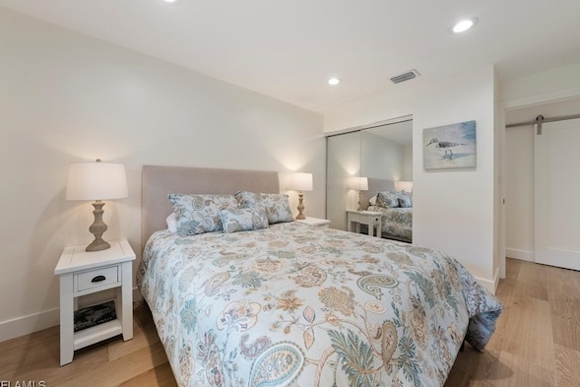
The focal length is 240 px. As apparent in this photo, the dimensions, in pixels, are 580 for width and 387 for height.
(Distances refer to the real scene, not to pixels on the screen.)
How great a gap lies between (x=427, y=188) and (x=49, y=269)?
3.68 metres

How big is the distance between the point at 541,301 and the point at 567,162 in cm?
210

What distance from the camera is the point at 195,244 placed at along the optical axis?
171cm

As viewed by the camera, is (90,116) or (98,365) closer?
(98,365)

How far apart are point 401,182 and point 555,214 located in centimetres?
226

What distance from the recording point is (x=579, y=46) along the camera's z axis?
197 cm

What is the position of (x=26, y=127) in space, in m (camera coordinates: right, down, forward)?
(-1.98, -0.50, 1.79)

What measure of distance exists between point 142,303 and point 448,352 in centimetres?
244

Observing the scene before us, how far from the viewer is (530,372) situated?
1430mm

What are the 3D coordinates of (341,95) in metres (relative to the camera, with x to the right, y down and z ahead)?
(0.72, -1.38, 3.23)

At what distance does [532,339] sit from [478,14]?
2400 mm

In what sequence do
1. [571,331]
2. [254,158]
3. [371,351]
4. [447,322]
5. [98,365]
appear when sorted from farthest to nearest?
[254,158]
[571,331]
[98,365]
[447,322]
[371,351]

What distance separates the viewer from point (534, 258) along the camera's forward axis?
11.1 feet

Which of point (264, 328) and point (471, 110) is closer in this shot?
point (264, 328)

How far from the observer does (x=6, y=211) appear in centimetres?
174

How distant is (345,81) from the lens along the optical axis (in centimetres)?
278

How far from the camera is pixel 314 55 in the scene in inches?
87.7

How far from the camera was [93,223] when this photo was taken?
1981mm

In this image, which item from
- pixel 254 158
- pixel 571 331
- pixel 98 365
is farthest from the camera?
pixel 254 158

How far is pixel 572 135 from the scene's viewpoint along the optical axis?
9.92 ft

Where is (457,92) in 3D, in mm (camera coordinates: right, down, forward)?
(1842, -1118, 2524)

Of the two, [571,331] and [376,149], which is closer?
[571,331]

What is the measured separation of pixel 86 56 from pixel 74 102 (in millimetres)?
419
